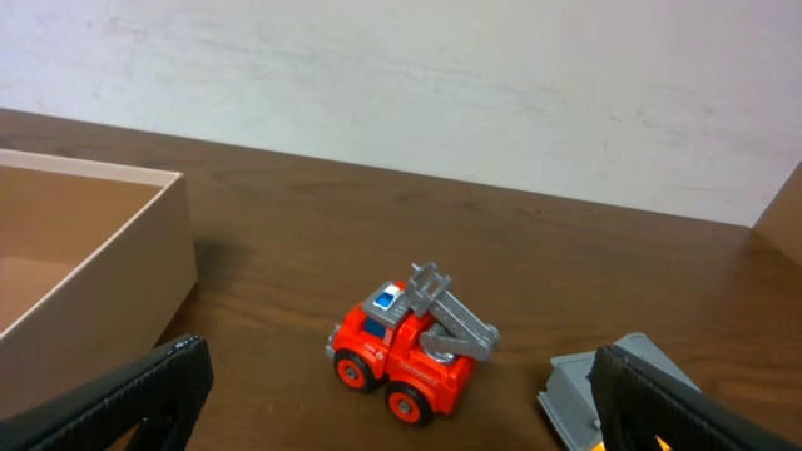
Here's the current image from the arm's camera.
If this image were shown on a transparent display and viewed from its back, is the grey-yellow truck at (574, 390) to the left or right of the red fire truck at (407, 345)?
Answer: left
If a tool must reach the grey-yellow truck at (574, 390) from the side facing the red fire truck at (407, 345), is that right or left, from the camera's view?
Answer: left
